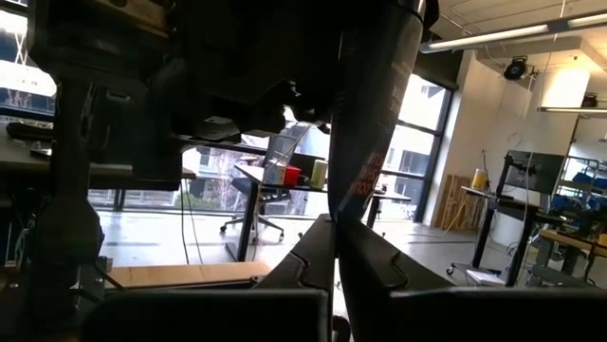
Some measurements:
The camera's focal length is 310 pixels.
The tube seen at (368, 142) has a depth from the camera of 0.10 m.
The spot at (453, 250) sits 4.32 m from the camera.
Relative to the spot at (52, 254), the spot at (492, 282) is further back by 2.63 m.
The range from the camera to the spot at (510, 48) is 4.18 m.
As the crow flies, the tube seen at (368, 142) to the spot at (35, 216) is 0.49 m.
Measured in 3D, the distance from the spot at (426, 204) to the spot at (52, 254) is 5.43 m.
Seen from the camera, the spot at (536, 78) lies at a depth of 4.62 m.
